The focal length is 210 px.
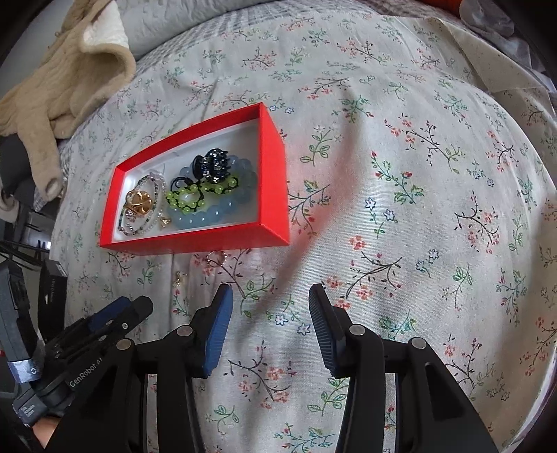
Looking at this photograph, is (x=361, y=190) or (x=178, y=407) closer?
(x=178, y=407)

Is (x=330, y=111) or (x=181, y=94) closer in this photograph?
(x=330, y=111)

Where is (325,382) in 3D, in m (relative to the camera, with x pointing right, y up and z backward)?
(0.037, -0.102, -0.122)

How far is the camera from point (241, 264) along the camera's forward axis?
0.552ft

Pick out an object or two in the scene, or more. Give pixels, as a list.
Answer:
- beige knit garment (59, 94)
- ring (216, 259)

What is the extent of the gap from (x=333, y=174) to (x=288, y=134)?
0.198 ft

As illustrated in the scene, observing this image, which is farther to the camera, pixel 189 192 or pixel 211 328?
pixel 189 192

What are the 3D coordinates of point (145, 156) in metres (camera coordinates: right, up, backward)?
(-0.128, 0.080, -0.177)

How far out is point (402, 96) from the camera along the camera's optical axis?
0.16 meters

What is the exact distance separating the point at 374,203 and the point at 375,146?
2.08 inches

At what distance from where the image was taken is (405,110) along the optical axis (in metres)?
0.15

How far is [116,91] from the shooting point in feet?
0.98

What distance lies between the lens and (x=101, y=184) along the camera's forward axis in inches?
11.08

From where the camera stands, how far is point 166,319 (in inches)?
7.21

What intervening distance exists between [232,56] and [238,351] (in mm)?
403

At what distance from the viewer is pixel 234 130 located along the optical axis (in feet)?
0.49

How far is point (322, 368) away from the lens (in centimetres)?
12.7

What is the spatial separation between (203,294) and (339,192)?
0.14 m
